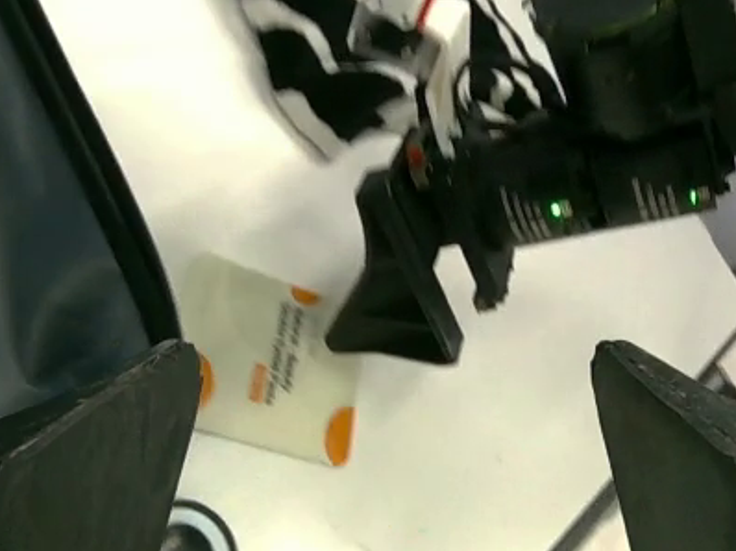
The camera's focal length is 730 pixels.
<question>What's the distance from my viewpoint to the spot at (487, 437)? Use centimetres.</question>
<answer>46.8 cm</answer>
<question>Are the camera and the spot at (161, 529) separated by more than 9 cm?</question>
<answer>yes</answer>
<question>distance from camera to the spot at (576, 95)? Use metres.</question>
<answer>0.273 m</answer>
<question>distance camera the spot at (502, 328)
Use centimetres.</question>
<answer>51.5 cm</answer>
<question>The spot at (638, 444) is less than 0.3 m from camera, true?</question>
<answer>yes</answer>
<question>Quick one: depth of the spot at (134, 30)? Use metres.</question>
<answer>0.454 m</answer>
